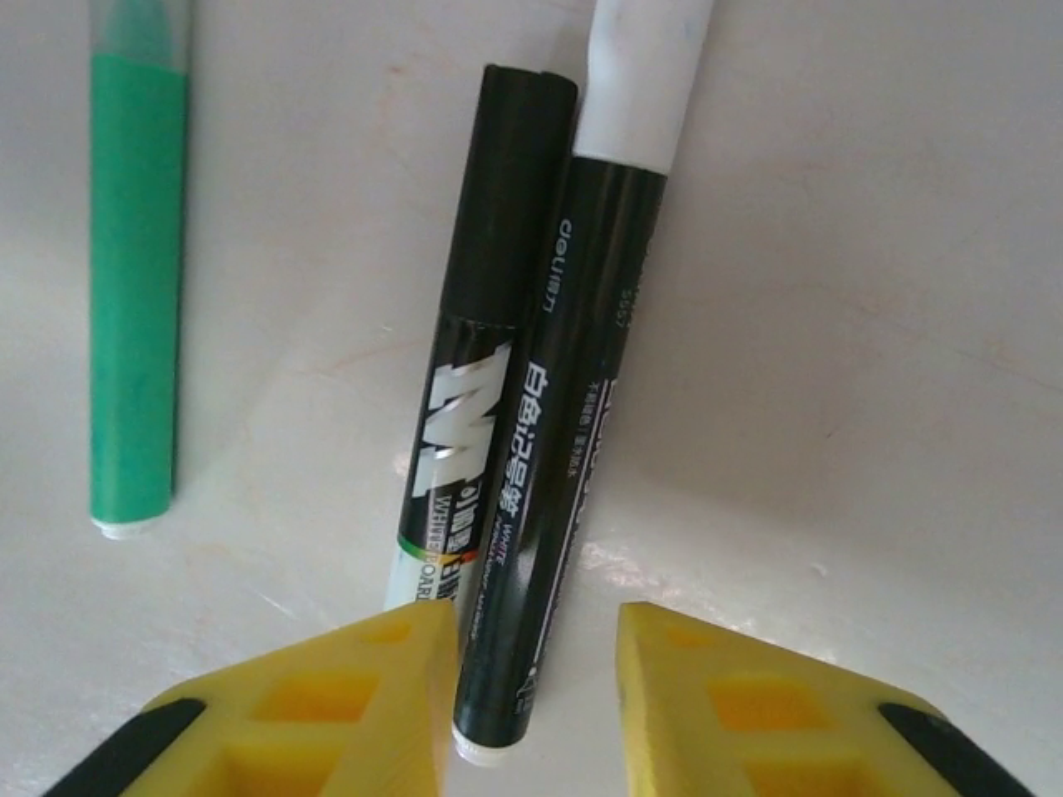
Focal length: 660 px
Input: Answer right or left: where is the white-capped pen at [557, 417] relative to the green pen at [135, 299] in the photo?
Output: Right
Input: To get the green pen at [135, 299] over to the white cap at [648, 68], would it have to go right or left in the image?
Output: Right
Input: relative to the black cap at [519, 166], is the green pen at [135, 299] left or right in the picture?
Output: Left
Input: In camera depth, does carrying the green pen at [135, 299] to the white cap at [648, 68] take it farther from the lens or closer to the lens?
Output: Closer
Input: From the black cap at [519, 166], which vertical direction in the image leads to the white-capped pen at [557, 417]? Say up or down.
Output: Down
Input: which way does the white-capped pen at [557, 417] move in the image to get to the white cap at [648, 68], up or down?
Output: Up
